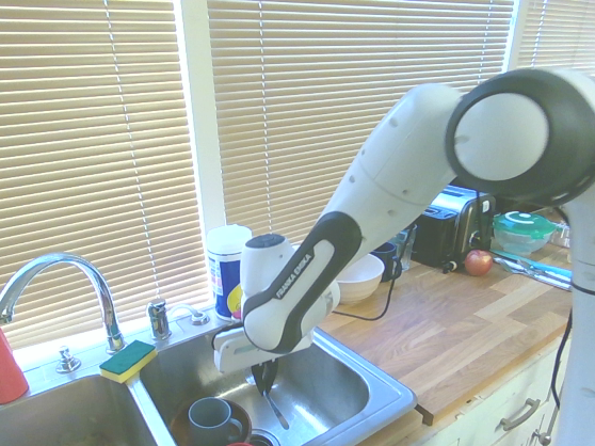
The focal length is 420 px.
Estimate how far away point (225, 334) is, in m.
0.755
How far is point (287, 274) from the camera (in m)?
0.554
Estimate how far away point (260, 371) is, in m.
0.821
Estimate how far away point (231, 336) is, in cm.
75.4
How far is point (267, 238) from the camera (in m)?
0.701
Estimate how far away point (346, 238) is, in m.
0.497
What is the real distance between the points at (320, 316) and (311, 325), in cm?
2.3
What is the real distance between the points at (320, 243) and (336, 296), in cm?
18.1
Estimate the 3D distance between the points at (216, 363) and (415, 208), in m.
0.453
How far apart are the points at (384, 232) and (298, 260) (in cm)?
11.1
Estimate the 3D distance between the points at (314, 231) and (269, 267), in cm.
18.0
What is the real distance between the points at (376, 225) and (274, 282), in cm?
15.6
